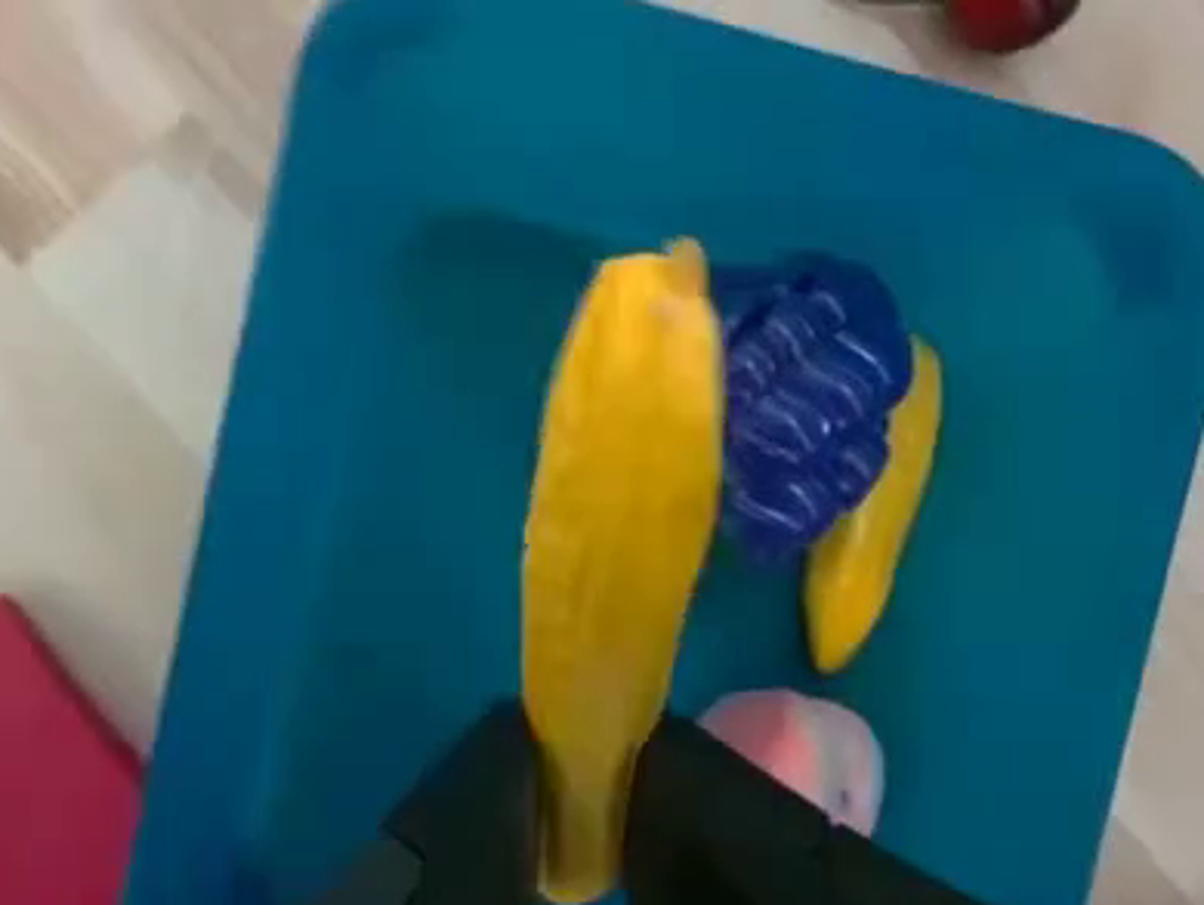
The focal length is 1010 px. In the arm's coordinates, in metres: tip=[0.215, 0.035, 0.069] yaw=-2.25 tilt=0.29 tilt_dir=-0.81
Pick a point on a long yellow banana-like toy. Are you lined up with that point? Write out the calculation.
Long yellow banana-like toy: pixel (615, 526)
Going straight down, the gripper lands at: (515, 622)
Offset right in the image ≈ -0.001 m
Offset up in the image ≈ 0.024 m
Image right, in the arm's axes = (cos(yaw), sin(yaw)) = (cos(-2.25), sin(-2.25)) = (-0.628, -0.778)
Image up, in the arm's axes = (-sin(yaw), cos(yaw)) = (0.778, -0.628)
Move = offset right × image right + offset up × image up = -0.001 × (-0.628, -0.778) + 0.024 × (0.778, -0.628) = (0.019, -0.014) m
Target = tip + move = (0.215, 0.035) + (0.019, -0.014) = (0.234, 0.021) m
Distance to move = √(0.019² + (-0.014)²) = 0.024 m
Lined up (within 0.02 m)? 0.024 ≥ 0.02, so no
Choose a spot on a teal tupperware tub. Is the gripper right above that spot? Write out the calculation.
Teal tupperware tub: pixel (418, 588)
Going straight down, the gripper lands at: (515, 622)
Offset right in the image ≈ -0.018 m
Offset up in the image ≈ 0.007 m
Image right, in the arm's axes = (cos(yaw), sin(yaw)) = (cos(-2.25), sin(-2.25)) = (-0.628, -0.778)
Image up, in the arm's axes = (-sin(yaw), cos(yaw)) = (0.778, -0.628)
Move = offset right × image right + offset up × image up = -0.018 × (-0.628, -0.778) + 0.007 × (0.778, -0.628) = (0.017, 0.010) m
Target = tip + move = (0.215, 0.035) + (0.017, 0.010) = (0.232, 0.045) m
Distance to move = √(0.017² + 0.010²) = 0.01972 m
Lined up (within 0.02 m)? 0.01972 < 0.02, so yes
